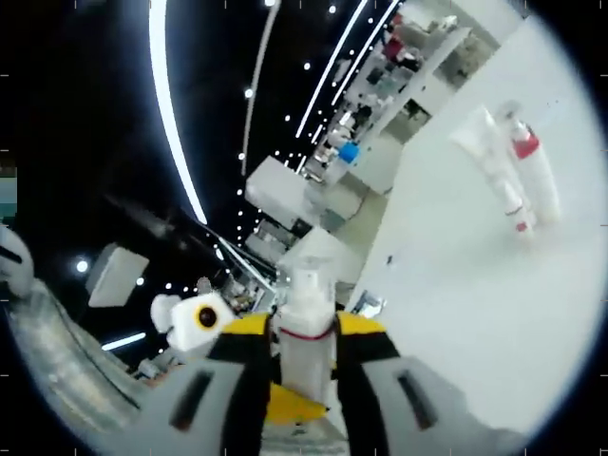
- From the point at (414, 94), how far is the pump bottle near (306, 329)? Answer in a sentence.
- The pump bottle near (306, 329) lies at a distance from the point at (414, 94) of about 2.31 meters.
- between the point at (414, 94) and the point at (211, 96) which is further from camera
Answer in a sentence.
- When the point at (414, 94) and the point at (211, 96) are compared by camera distance, the farther is the point at (211, 96).
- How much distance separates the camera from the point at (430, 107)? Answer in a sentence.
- The camera is separated from the point at (430, 107) by 1.49 meters.
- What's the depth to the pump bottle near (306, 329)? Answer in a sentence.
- Along the camera's viewing axis, the pump bottle near (306, 329) is 0.10 meters out.
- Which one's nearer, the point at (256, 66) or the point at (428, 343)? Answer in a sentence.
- For the point at (256, 66) versus the point at (428, 343), closer to the camera is the point at (428, 343).
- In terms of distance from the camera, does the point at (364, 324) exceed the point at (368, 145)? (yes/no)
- No
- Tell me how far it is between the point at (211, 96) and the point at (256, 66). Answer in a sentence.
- The real-world distance between the point at (211, 96) and the point at (256, 66) is approximately 0.79 meters.
